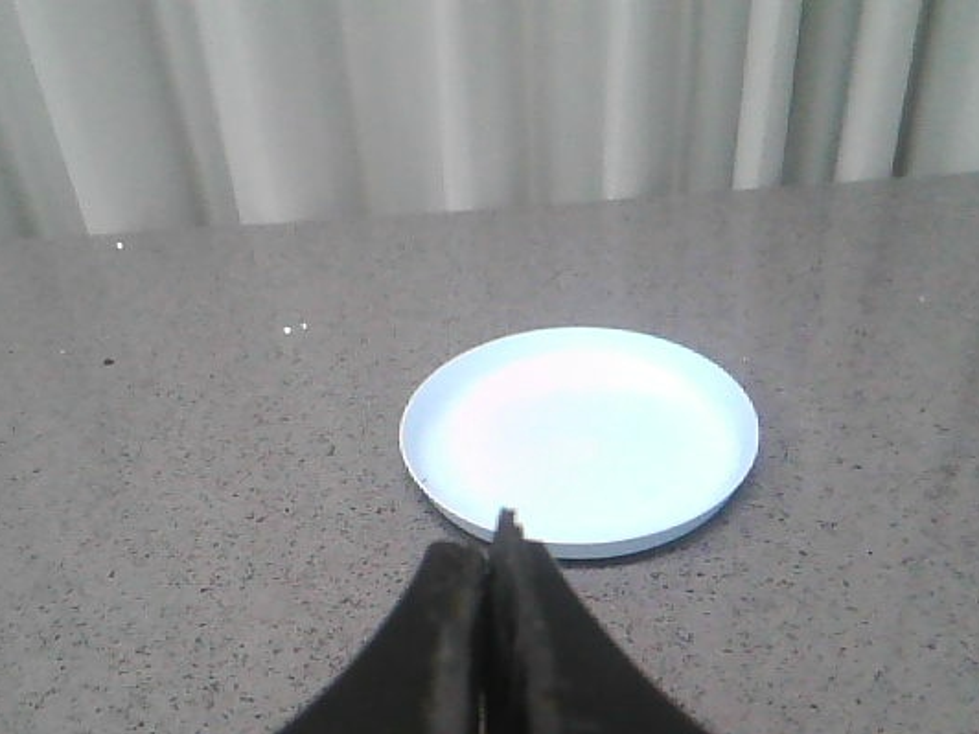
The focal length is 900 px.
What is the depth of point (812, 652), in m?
0.365
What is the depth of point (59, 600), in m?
0.417
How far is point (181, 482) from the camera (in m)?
0.480
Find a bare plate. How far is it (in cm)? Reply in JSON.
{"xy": [580, 440], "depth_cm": 48.6}
